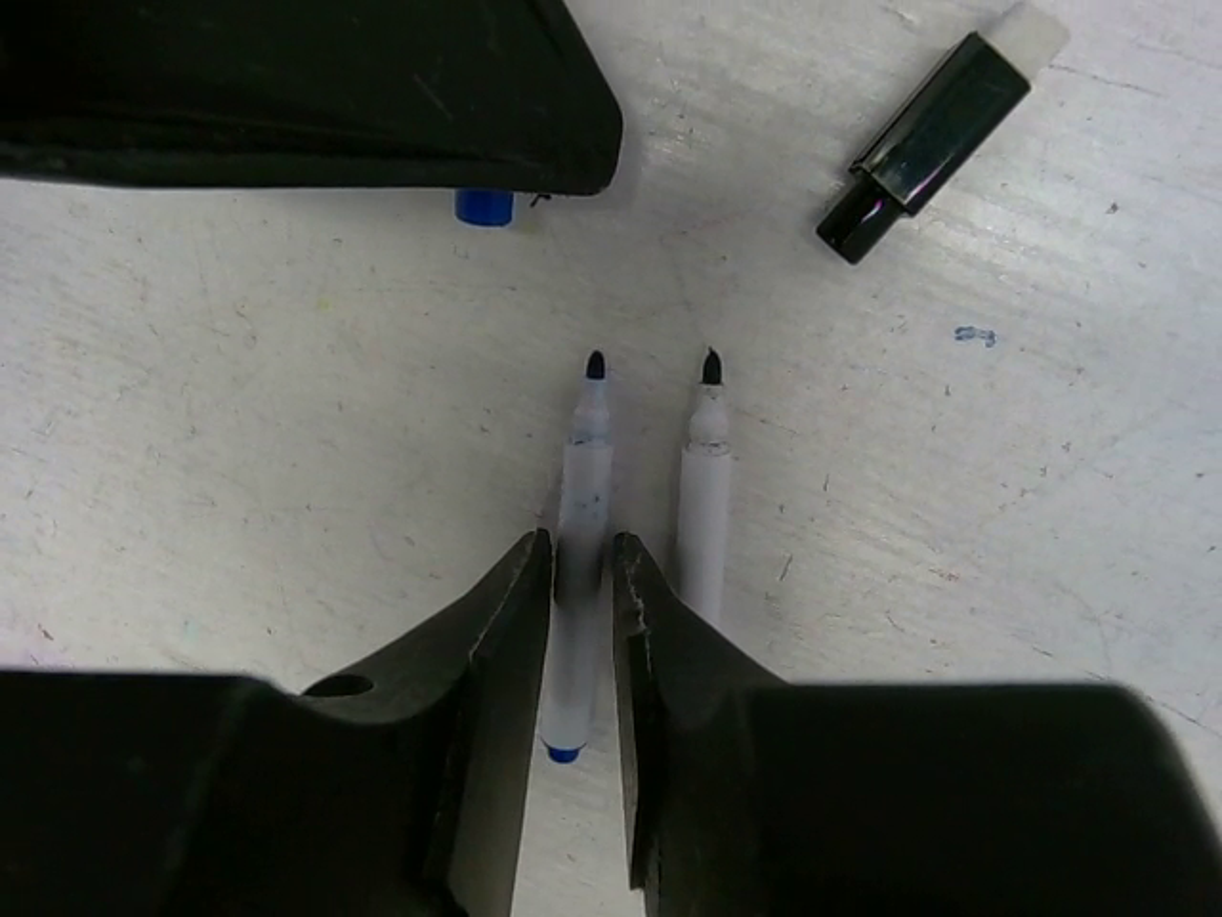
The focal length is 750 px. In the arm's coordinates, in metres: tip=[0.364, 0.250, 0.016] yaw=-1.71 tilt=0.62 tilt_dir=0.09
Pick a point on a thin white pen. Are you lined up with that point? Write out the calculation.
Thin white pen: at (569, 677)
Spot straight below the gripper: (579, 552)
Error right in the image ≈ -0.001 m
Error up in the image ≈ -0.026 m
Image right, in the arm's axes = (cos(yaw), sin(yaw)) = (cos(-1.71), sin(-1.71)) = (-0.139, -0.990)
Image up, in the arm's axes = (-sin(yaw), cos(yaw)) = (0.990, -0.139)
Move = error right × image right + error up × image up = -0.001 × (-0.139, -0.990) + (-0.026) × (0.990, -0.139) = (-0.026, 0.005) m
Target = tip + move = (0.364, 0.250) + (-0.026, 0.005) = (0.338, 0.255) m
Length of the move = √((-0.026)² + 0.005²) = 0.026 m
Lined up (within 0.02 m)? 0.026 ≥ 0.02, so no
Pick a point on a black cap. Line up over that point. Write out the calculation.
Black cap: at (867, 211)
Spot straight below the gripper: (579, 552)
Error right in the image ≈ 0.048 m
Error up in the image ≈ 0.064 m
Image right, in the arm's axes = (cos(yaw), sin(yaw)) = (cos(-1.71), sin(-1.71)) = (-0.139, -0.990)
Image up, in the arm's axes = (-sin(yaw), cos(yaw)) = (0.990, -0.139)
Move = error right × image right + error up × image up = 0.048 × (-0.139, -0.990) + 0.064 × (0.990, -0.139) = (0.057, -0.056) m
Target = tip + move = (0.364, 0.250) + (0.057, -0.056) = (0.421, 0.194) m
Length of the move = √(0.057² + (-0.056)²) = 0.080 m
Lined up to begin with (within 0.02 m)? 0.080 ≥ 0.02, so no
